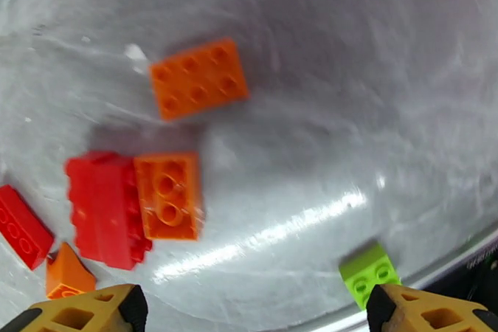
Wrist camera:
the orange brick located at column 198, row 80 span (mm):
48
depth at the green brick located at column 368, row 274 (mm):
169
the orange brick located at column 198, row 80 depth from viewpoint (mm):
154
